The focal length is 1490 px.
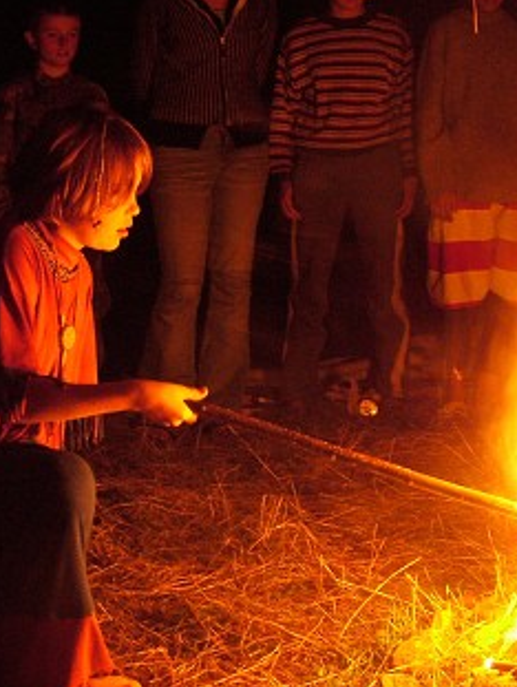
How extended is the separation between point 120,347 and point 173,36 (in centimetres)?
213

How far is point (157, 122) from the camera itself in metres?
6.76

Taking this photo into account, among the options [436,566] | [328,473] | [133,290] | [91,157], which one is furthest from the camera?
[133,290]

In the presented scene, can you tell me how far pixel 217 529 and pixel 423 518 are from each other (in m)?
0.78

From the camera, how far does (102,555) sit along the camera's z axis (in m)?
5.25

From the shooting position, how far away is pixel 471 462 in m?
6.29

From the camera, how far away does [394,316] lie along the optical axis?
7137mm

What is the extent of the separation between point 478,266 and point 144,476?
207 centimetres

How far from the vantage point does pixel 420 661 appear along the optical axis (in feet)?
13.5

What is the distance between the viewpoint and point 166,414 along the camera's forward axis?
153 inches

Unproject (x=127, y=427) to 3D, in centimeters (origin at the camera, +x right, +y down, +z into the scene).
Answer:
(-60, 38, 673)

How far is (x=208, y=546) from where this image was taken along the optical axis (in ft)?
17.5

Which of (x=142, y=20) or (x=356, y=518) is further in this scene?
(x=142, y=20)

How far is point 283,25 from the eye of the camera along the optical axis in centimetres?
1149

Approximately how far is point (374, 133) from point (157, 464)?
74.2 inches

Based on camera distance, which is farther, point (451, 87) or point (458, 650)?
point (451, 87)

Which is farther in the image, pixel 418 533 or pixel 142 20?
pixel 142 20

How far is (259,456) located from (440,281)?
1448 mm

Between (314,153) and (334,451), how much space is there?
307cm

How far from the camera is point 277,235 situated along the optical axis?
10746 mm

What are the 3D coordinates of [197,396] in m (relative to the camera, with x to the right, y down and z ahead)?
(-0.16, 0.14, 3.94)

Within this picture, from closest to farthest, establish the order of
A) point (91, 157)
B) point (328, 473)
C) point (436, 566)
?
point (91, 157), point (436, 566), point (328, 473)

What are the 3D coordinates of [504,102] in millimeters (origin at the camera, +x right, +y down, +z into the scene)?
(1158, -1132, 7021)
